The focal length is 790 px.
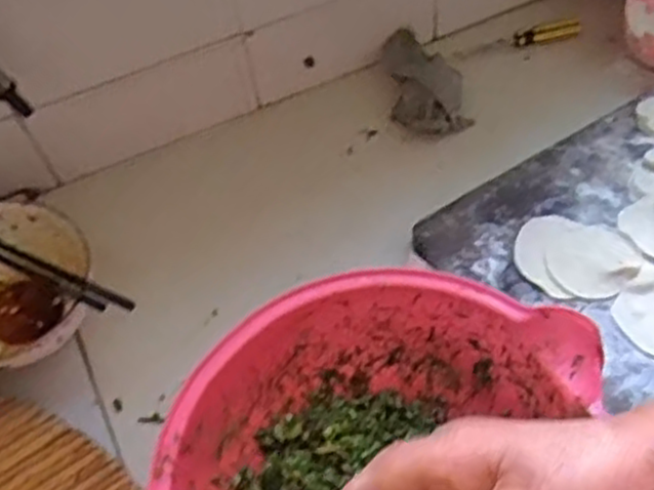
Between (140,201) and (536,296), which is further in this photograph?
(140,201)

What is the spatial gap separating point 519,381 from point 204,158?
371 mm

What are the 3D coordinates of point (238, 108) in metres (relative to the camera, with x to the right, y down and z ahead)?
(-0.084, -0.131, 0.779)

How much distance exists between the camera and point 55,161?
0.73 m

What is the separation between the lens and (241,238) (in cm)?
71.3

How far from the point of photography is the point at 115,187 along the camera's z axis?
75.3cm

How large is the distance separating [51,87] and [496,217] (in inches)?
14.99

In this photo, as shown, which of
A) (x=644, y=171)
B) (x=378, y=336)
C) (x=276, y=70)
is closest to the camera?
(x=378, y=336)

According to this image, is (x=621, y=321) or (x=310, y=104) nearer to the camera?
(x=621, y=321)

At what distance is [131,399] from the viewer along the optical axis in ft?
2.07

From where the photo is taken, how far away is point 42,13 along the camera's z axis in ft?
2.07

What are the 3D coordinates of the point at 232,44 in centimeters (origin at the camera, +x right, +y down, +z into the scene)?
(-8.2, -17.5, 71.5)

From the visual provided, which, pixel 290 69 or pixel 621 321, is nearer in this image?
pixel 621 321

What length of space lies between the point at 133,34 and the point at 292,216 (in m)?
0.20

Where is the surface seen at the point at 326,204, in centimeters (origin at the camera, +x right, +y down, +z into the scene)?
(0.0, -3.7, 72.5)

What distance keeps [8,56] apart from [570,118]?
513 mm

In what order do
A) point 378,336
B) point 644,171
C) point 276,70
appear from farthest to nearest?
point 276,70 > point 644,171 > point 378,336

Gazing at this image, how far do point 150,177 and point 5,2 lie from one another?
0.641 feet

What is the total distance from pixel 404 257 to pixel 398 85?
187mm

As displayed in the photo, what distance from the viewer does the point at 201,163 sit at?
763 millimetres

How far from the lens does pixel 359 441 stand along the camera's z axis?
54.8 cm

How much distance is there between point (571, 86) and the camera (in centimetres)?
80.8

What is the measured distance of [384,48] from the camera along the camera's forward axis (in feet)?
2.55
